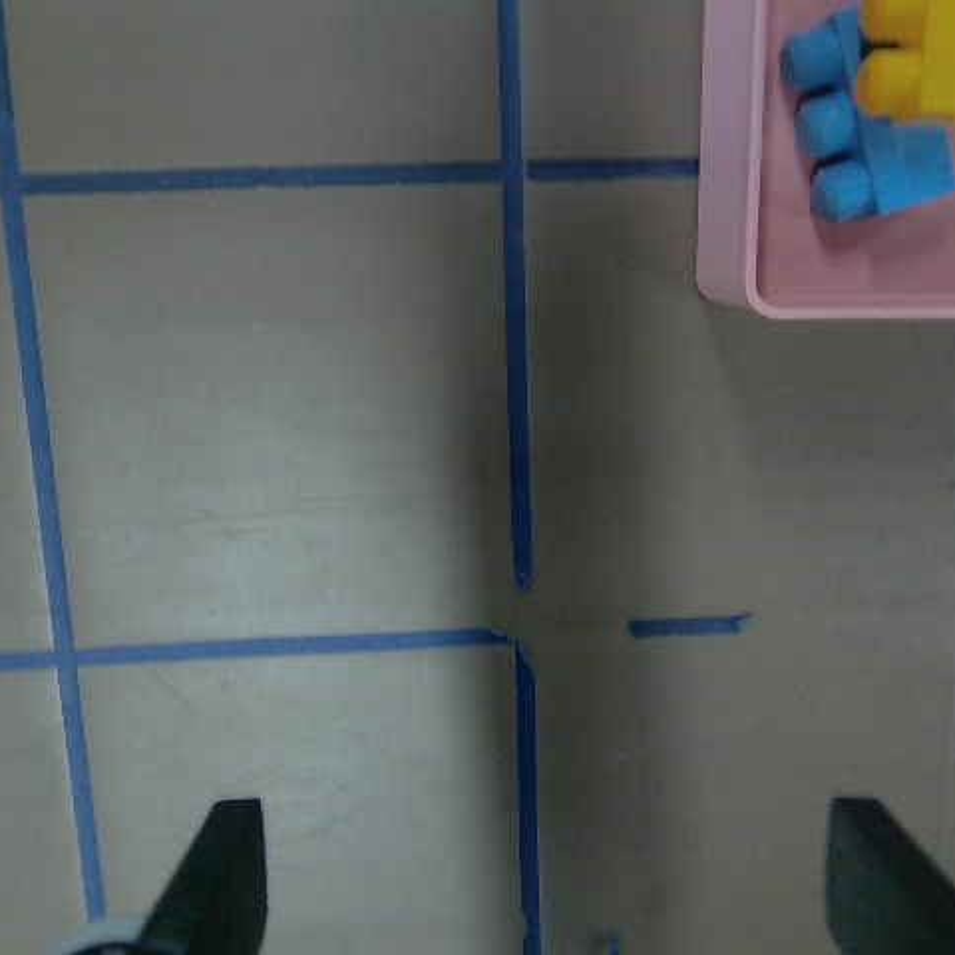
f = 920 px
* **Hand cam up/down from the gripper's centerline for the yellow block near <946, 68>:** Up.
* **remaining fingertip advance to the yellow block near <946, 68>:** 10.3 inches.
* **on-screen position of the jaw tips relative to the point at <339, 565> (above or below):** Below.
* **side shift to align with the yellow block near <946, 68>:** Right by 7.3 inches.
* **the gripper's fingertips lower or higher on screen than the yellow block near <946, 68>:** Lower.
